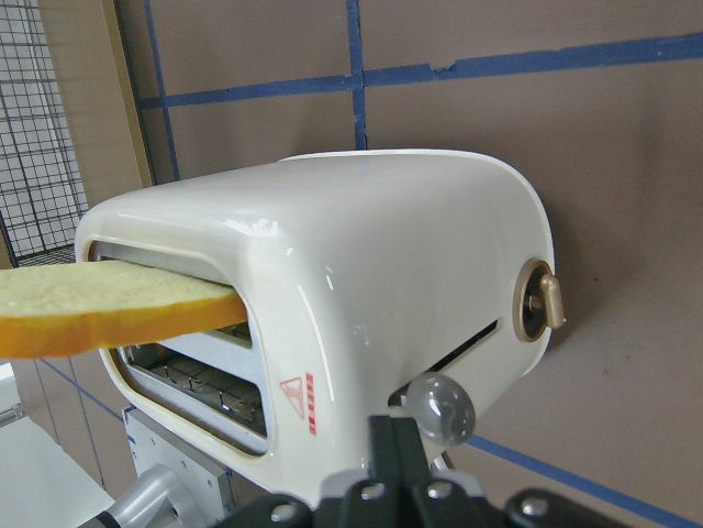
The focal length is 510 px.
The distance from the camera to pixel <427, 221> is 0.198 meters.
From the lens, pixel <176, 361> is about 0.299 meters away.
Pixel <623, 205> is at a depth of 0.243 meters.
